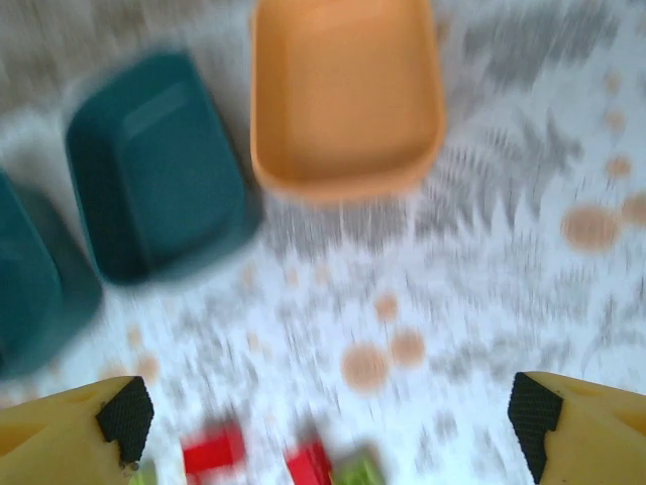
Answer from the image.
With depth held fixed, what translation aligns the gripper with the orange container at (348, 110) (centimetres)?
2.4 centimetres to the right, then 2.4 centimetres up.
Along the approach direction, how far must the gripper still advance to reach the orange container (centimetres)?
Roughly 34.7 centimetres.
